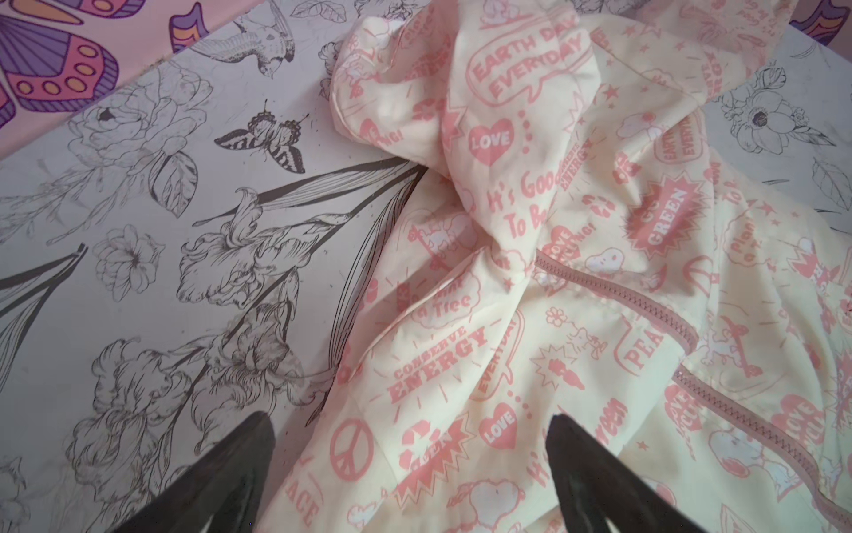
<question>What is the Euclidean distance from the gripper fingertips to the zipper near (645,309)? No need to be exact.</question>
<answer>About 22 cm.</answer>
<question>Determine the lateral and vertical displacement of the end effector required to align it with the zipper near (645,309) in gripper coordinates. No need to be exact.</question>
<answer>17 cm right; 4 cm down.</answer>
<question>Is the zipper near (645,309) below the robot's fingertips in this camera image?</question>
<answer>No.</answer>
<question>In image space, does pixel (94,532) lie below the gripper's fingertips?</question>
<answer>Yes.</answer>
